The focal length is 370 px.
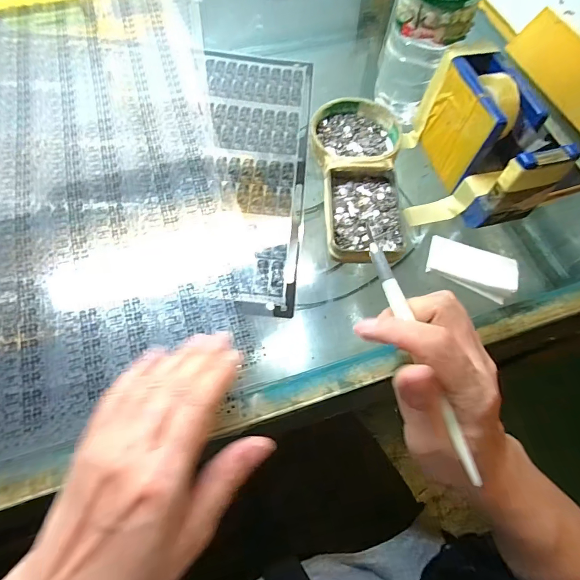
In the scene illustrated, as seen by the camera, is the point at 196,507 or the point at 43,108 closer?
the point at 196,507

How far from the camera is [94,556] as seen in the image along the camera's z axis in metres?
0.17

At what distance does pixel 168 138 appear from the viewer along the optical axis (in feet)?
1.12

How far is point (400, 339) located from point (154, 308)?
178 millimetres

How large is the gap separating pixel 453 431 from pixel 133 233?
0.26 m

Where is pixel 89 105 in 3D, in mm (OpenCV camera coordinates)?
(-195, -179, 361)

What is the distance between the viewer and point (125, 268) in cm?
28.4

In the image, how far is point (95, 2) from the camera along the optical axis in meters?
0.44

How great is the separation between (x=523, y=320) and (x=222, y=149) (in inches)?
11.48

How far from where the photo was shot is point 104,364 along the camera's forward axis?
0.841 ft

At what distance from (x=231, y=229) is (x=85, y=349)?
0.456 ft

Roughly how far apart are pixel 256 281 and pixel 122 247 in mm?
108

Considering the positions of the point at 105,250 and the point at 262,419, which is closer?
the point at 262,419

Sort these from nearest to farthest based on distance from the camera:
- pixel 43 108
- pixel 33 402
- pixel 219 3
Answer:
pixel 33 402 < pixel 43 108 < pixel 219 3

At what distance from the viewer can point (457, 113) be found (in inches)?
11.81

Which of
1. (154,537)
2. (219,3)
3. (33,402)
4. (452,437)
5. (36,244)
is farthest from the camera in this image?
(219,3)

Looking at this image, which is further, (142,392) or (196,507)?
(142,392)

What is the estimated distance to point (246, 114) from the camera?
36.6 centimetres

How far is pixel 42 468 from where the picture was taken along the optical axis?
0.761 ft

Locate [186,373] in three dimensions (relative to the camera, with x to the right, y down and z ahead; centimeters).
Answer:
(-5.9, 4.8, 21.3)

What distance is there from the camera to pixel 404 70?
0.34 meters

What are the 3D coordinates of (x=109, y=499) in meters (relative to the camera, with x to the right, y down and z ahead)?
(-0.084, 0.097, 0.172)

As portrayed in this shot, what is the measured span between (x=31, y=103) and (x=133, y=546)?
39.6 cm
